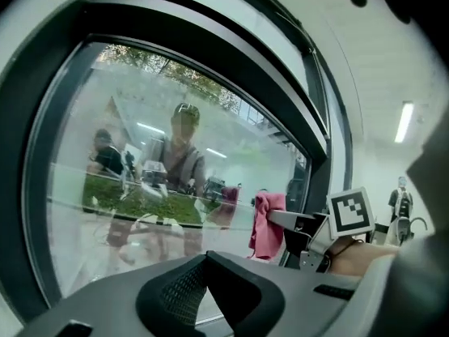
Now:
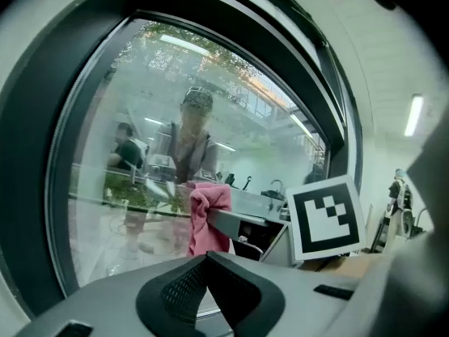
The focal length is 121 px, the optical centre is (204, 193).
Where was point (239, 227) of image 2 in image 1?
moved
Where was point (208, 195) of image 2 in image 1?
moved
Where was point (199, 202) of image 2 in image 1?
moved
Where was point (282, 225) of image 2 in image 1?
on the gripper
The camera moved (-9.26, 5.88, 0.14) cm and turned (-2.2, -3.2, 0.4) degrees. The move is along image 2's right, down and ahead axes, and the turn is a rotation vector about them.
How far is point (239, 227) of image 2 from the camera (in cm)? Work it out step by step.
Match in image 1: it moved, so can't triangulate
Estimated depth ≈ 13.7 cm
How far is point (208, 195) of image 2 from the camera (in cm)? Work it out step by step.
Match in image 1: it moved, so can't triangulate
Estimated depth ≈ 17.2 cm
